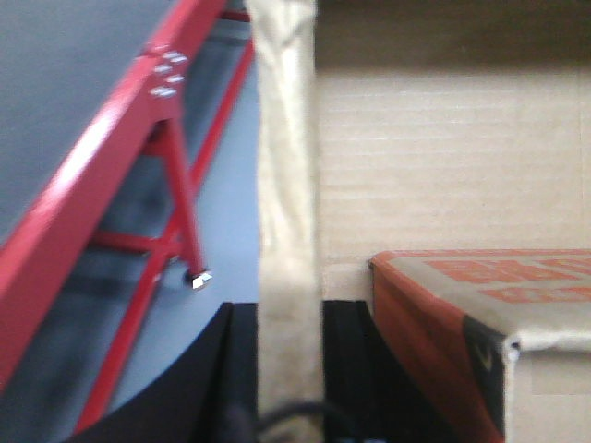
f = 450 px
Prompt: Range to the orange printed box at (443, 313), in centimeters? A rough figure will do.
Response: Around 15 centimeters.

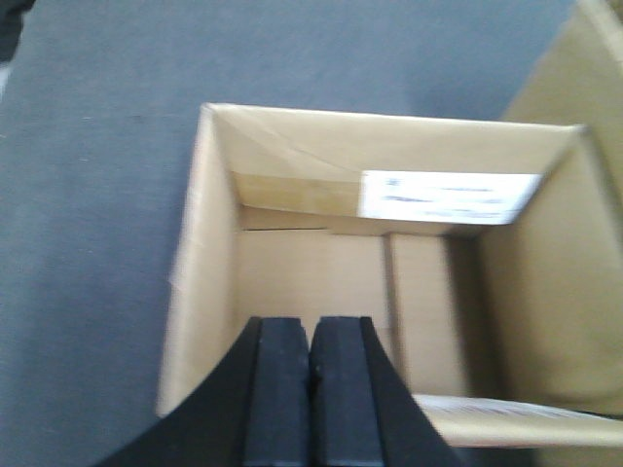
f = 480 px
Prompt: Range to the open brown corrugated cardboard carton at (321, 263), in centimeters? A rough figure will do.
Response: Around 36 centimeters.

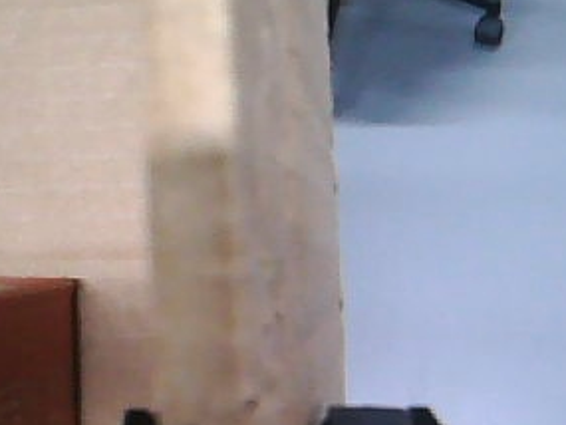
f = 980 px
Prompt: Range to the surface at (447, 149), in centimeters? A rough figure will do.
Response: Around 125 centimeters.

